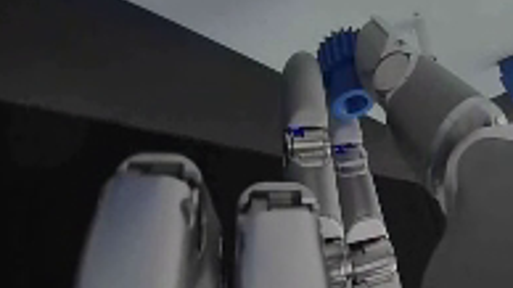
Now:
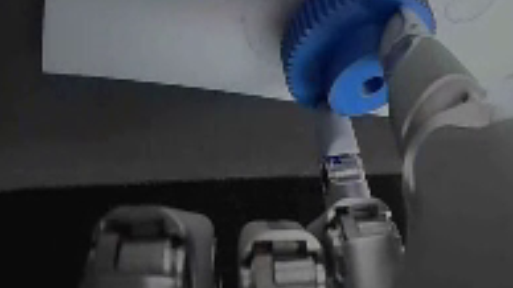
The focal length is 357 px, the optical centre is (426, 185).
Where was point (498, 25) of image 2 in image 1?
out of view
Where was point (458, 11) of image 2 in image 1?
out of view
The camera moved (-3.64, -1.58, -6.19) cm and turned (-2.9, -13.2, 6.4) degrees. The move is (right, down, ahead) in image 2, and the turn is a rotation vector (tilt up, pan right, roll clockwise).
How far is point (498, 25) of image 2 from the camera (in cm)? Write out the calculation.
In image 1: out of view, so can't triangulate
Estimated depth ≈ 17.1 cm
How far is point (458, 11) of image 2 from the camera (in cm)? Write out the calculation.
In image 1: out of view, so can't triangulate
Estimated depth ≈ 15.0 cm
